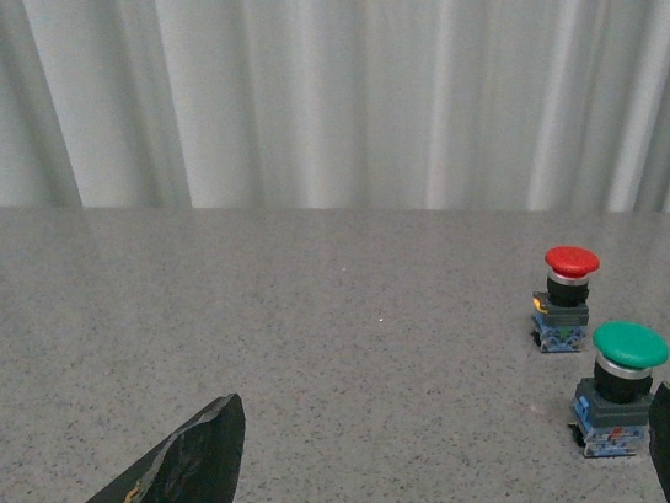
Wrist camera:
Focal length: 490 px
[request] Tell me whether the jaws would still fall short of the green button seen at (621, 386) once pushed 8.1cm along their axis.
[reply] Yep
[request] sideways move needed to align with the green button seen at (621, 386)? Measure in centimeters.
[reply] right 11.4
